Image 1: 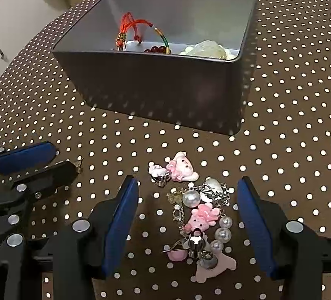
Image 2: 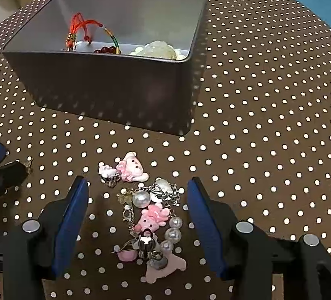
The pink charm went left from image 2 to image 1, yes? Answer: no
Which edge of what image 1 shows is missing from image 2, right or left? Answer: left
